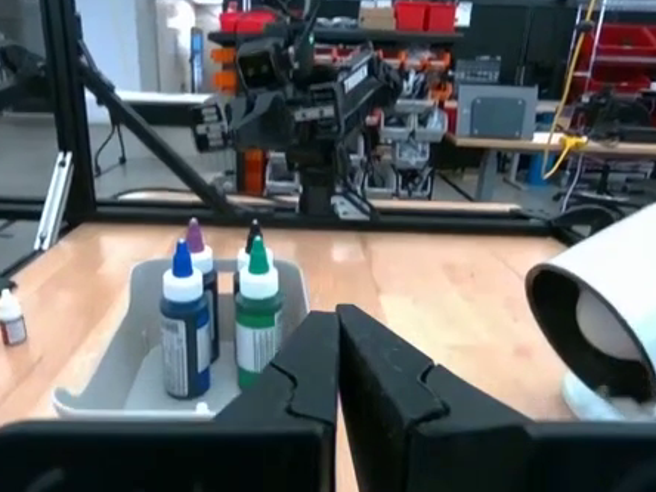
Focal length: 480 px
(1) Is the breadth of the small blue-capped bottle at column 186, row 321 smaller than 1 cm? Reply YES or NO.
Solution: NO.
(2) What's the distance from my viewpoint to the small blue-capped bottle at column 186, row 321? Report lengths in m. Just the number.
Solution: 0.330
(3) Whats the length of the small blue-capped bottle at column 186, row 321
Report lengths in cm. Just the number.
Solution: 11.8
